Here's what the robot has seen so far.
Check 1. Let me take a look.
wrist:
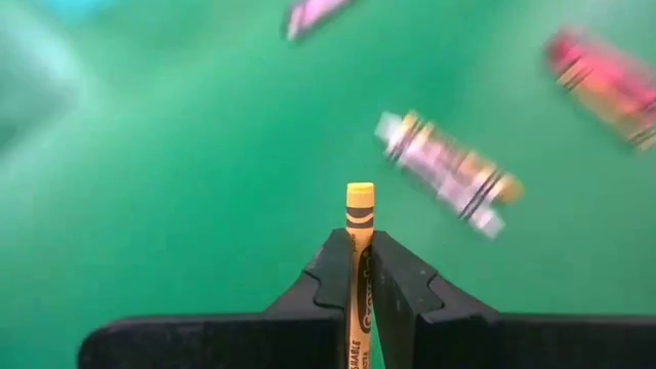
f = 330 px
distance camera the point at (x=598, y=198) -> About 23.1 cm.
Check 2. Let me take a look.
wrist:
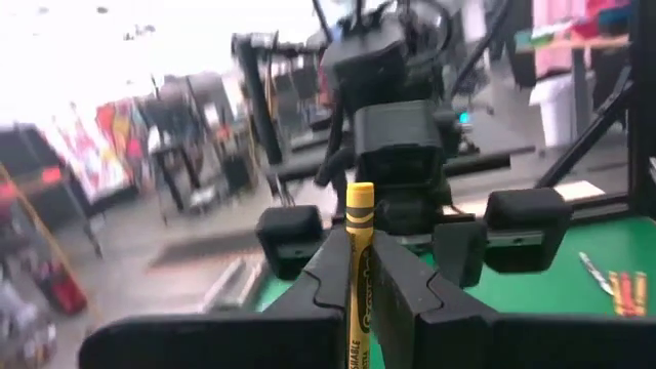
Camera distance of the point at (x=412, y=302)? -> About 6.2 cm.
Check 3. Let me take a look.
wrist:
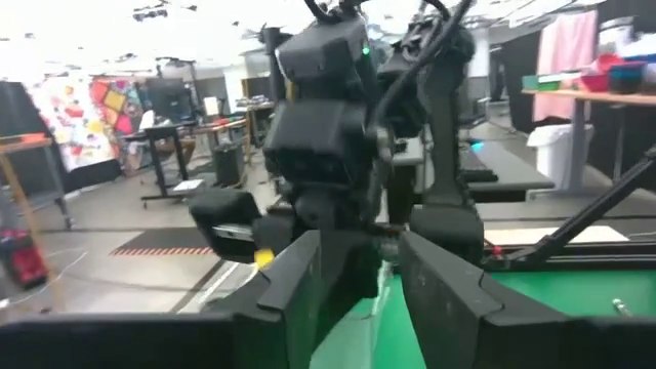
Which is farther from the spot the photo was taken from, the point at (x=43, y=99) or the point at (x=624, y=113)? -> The point at (x=43, y=99).
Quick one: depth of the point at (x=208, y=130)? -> About 451.8 cm.
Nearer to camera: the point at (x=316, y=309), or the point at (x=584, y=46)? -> The point at (x=316, y=309).
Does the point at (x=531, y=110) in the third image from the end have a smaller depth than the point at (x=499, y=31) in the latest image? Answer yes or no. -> Yes.
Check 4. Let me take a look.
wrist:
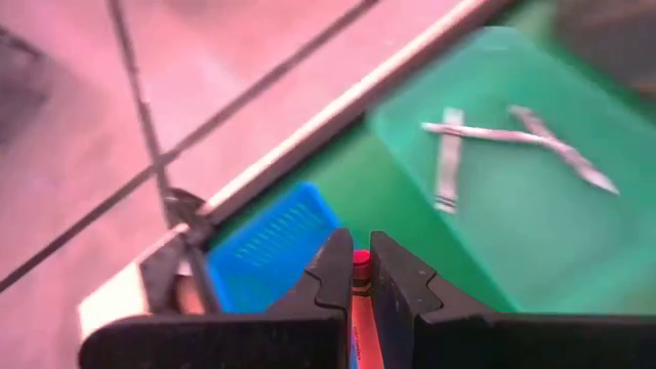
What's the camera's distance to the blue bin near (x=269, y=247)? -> About 29.8 cm.
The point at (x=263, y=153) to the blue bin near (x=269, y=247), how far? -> About 123.2 cm.
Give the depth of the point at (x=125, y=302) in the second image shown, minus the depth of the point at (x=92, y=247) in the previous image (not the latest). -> -44.8 cm.
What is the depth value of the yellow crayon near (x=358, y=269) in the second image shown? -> About 7.7 cm.
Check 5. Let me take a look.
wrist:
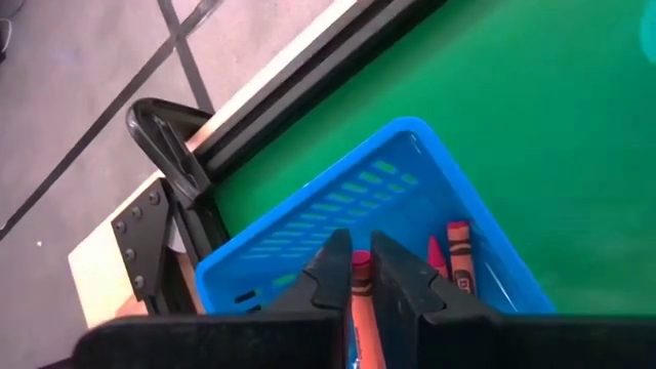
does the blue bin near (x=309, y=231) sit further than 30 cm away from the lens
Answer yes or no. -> No.
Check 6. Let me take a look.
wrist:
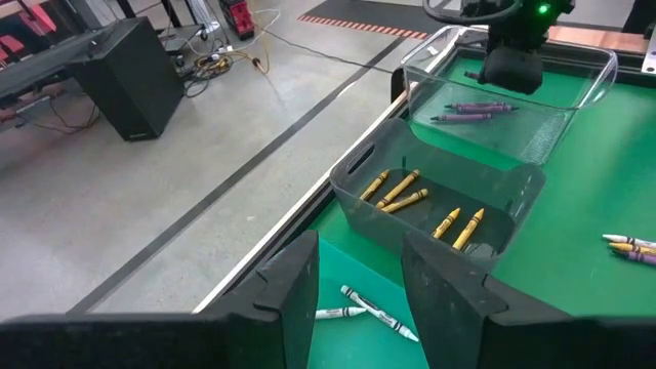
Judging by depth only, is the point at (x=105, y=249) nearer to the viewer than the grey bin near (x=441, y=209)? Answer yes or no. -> No.
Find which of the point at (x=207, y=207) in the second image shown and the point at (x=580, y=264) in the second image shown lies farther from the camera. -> The point at (x=207, y=207) in the second image shown.
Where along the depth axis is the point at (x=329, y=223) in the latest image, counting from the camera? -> About 43.4 cm.
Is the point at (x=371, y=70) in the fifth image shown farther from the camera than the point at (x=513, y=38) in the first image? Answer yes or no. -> No.
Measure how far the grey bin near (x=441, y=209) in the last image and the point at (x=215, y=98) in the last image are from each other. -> About 235.2 cm.
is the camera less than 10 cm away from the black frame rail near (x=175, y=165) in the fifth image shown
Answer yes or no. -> No.
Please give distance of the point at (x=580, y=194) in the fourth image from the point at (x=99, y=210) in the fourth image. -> About 208.3 cm.
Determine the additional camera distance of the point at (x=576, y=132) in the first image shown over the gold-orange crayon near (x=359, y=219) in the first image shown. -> About 14.7 cm.
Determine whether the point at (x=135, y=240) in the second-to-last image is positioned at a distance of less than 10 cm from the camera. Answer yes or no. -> No.
